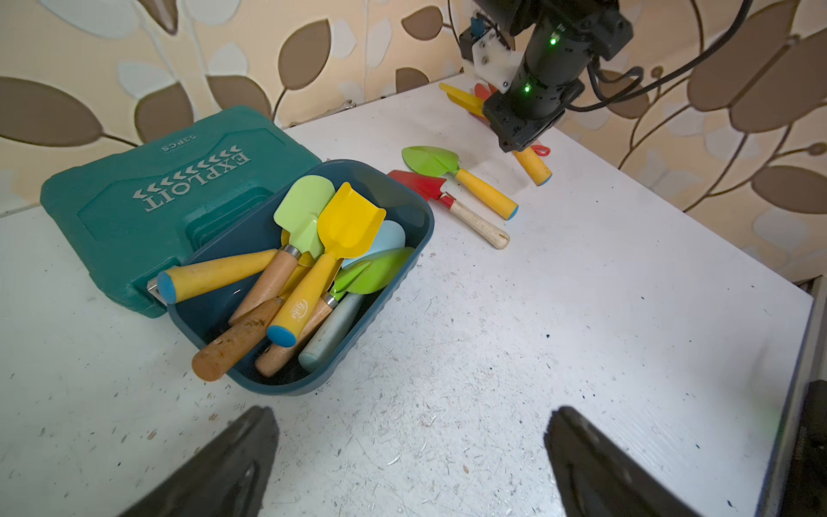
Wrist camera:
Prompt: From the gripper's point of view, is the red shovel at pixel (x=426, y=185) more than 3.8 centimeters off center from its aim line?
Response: no

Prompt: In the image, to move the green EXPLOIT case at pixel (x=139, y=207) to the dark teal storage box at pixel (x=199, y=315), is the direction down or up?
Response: down

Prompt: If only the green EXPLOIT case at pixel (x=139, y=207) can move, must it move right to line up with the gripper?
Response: yes

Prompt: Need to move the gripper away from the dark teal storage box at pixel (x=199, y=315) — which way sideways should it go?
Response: right

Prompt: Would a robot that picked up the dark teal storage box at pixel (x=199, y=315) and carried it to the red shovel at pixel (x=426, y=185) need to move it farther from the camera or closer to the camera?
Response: farther

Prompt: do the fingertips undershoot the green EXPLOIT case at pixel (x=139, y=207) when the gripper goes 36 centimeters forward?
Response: no

